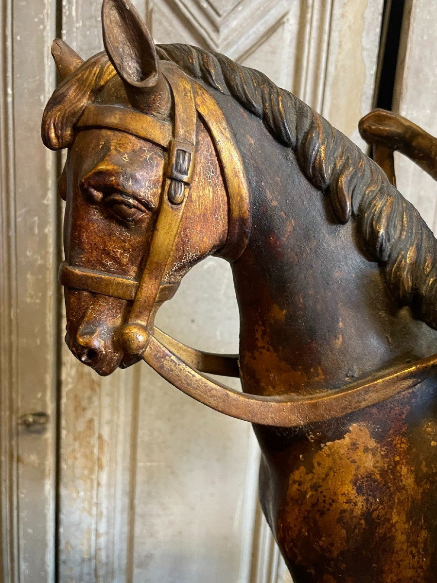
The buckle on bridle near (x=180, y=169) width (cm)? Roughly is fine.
roughly 2cm
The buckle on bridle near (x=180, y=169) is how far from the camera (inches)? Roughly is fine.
roughly 21in
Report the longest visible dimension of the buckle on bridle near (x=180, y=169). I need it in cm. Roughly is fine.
roughly 6cm
